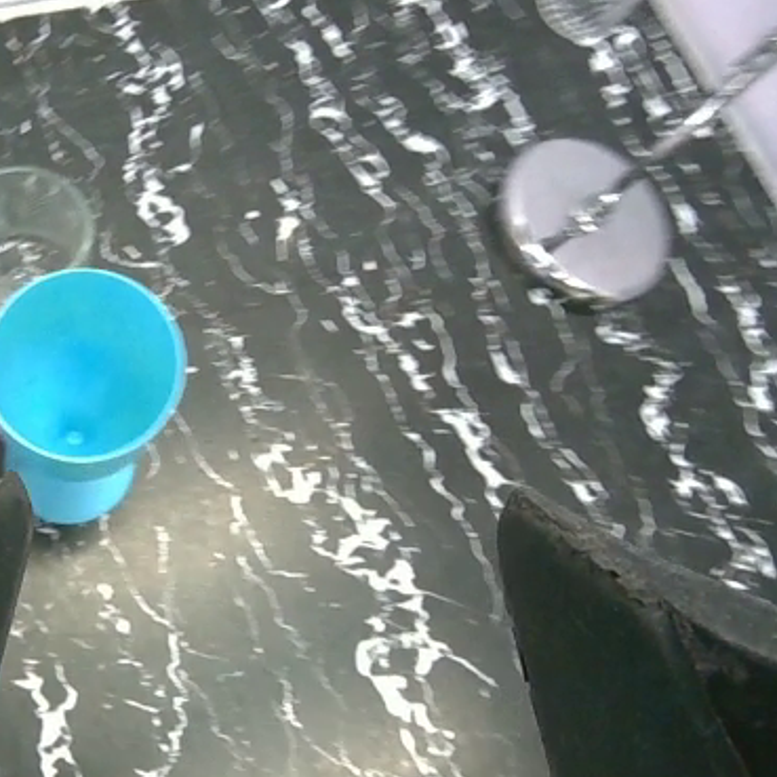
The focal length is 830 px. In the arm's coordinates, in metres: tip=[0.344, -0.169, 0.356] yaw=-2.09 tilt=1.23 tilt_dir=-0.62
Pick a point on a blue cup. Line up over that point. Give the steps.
Blue cup: at (85, 350)
Spot straight below the gripper: (97, 624)
Error right in the image ≈ -0.024 m
Error up in the image ≈ 0.121 m
Image right, in the arm's axes = (cos(yaw), sin(yaw)) = (cos(-2.09), sin(-2.09)) = (-0.496, -0.868)
Image up, in the arm's axes = (-sin(yaw), cos(yaw)) = (0.868, -0.496)
Move = error right × image right + error up × image up = -0.024 × (-0.496, -0.868) + 0.121 × (0.868, -0.496) = (0.117, -0.039) m
Goal = tip + move = (0.344, -0.169) + (0.117, -0.039) = (0.461, -0.208) m
Distance to move = √(0.117² + (-0.039)²) = 0.123 m
Lined up already (within 0.02 m)? 0.123 ≥ 0.02, so no
